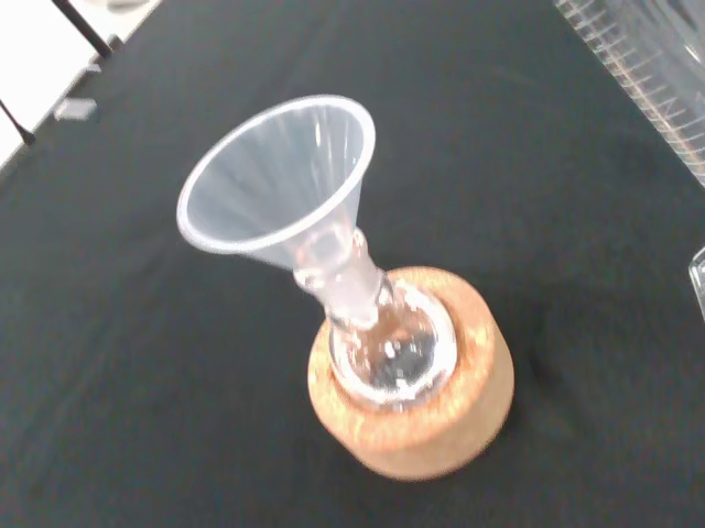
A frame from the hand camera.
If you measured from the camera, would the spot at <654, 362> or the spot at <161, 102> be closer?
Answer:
spot at <654, 362>
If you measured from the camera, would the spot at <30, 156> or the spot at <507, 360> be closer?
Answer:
spot at <507, 360>
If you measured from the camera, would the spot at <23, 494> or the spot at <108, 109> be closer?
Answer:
spot at <23, 494>
